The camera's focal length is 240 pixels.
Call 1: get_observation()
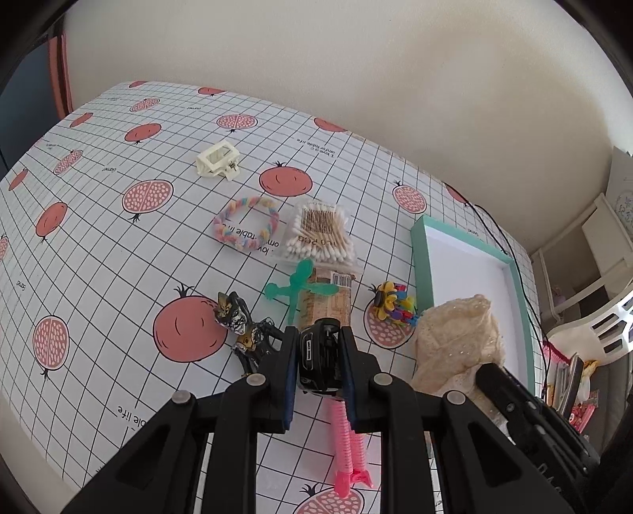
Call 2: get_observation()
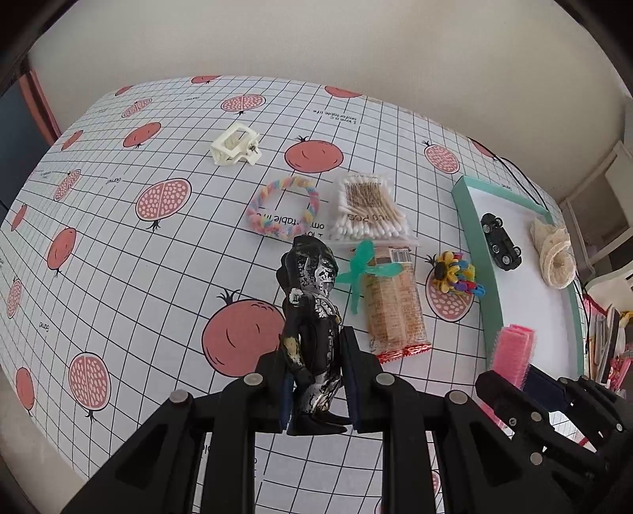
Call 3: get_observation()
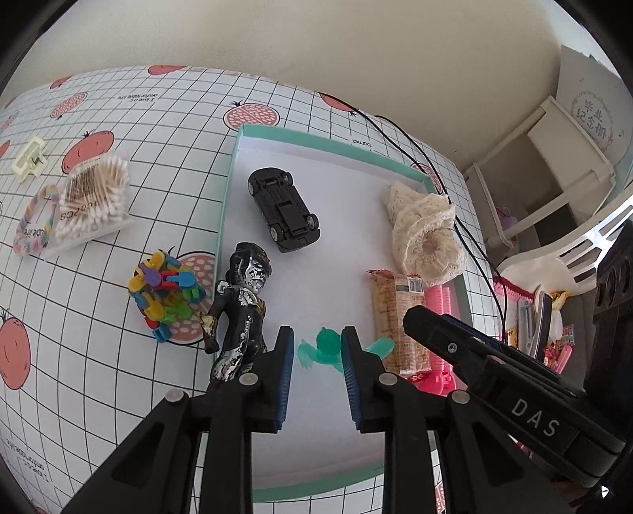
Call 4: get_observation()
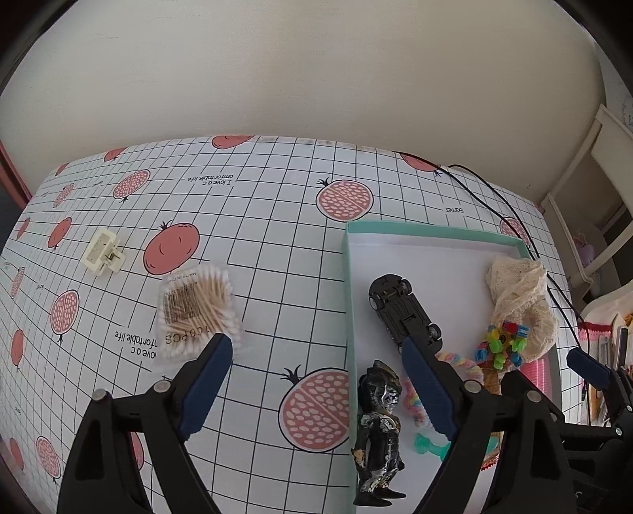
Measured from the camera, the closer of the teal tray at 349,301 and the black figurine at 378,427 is the black figurine.
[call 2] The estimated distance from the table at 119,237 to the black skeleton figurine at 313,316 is 24 cm.
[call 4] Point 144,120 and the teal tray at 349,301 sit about 55 cm from each other.
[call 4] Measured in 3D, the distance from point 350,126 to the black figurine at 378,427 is 42 cm.
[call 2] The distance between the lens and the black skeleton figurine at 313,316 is 11 cm.
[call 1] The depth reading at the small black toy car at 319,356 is 10 cm.
